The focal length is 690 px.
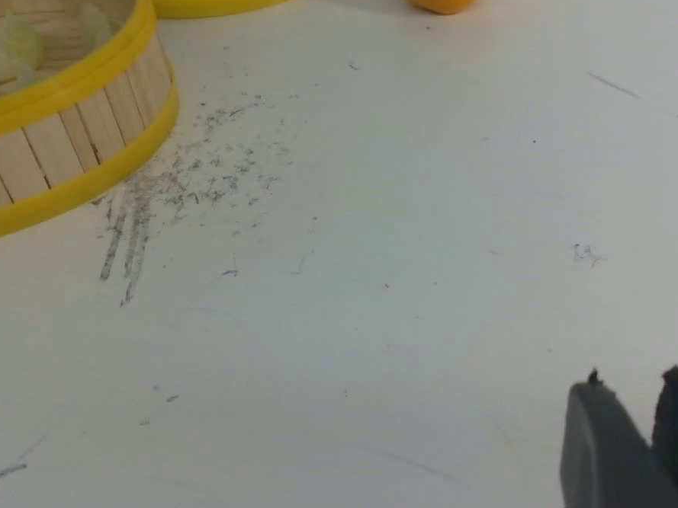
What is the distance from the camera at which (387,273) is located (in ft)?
1.016

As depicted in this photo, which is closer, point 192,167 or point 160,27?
point 192,167

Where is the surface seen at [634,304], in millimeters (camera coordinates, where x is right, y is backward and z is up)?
(122, -282, -21)

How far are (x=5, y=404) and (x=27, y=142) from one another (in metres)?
0.129

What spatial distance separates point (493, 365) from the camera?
26.5 centimetres

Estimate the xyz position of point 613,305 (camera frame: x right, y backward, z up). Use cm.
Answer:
(11.3, -28.3, -2.1)

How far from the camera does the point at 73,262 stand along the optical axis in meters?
0.336

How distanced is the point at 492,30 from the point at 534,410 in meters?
0.315

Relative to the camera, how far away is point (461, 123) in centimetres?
39.6

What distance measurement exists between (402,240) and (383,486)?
0.417 ft

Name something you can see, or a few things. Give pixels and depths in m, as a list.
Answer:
- basket [10, 169]: 0.338 m

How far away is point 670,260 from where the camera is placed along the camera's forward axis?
0.982 ft

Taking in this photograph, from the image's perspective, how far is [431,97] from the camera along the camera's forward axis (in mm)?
419

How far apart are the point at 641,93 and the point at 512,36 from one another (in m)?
0.106

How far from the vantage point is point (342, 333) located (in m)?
0.286

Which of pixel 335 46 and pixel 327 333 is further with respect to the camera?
pixel 335 46

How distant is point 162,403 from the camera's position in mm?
269

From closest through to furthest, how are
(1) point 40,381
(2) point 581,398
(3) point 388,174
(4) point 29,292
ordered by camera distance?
(2) point 581,398, (1) point 40,381, (4) point 29,292, (3) point 388,174
